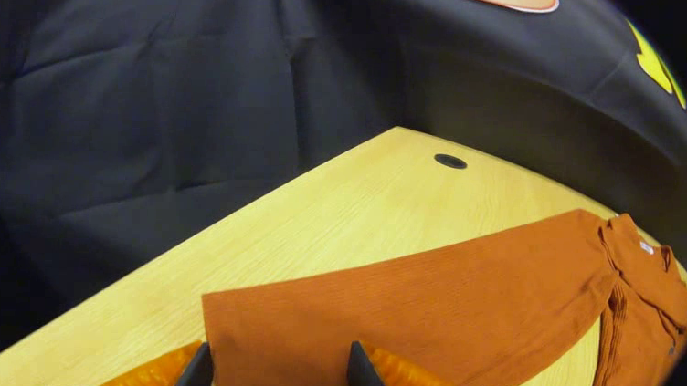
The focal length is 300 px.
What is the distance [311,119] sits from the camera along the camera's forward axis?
62.3 cm

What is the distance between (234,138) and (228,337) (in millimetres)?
497

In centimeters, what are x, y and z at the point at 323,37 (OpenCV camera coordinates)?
(-2.3, -37.6, 53.8)

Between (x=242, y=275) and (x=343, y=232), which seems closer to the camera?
(x=242, y=275)

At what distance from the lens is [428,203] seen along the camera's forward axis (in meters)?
0.307

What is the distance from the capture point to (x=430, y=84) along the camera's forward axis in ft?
1.668

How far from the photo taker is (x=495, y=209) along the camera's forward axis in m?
0.320

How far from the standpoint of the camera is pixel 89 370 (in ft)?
0.273

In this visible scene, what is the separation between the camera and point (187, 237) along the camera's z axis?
56.0 cm

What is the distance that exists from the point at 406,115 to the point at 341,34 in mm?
234

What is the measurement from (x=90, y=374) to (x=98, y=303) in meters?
0.061

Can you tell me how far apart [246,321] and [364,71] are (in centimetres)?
56.7

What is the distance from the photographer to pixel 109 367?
0.297 ft

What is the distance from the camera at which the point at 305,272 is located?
0.188 meters

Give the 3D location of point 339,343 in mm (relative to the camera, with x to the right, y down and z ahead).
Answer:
(1, 91, 137)

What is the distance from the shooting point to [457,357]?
13.3 centimetres

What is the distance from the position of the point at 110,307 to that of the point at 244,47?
1.816 feet

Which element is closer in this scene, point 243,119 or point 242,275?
point 242,275

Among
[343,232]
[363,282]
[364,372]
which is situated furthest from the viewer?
[343,232]

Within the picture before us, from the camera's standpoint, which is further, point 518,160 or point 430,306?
point 518,160

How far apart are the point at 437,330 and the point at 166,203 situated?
21.81 inches

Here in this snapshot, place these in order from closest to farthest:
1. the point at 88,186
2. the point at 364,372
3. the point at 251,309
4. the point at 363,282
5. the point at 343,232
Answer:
the point at 364,372, the point at 251,309, the point at 363,282, the point at 343,232, the point at 88,186

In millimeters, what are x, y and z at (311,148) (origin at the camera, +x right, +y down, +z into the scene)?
(-70, -115, 649)
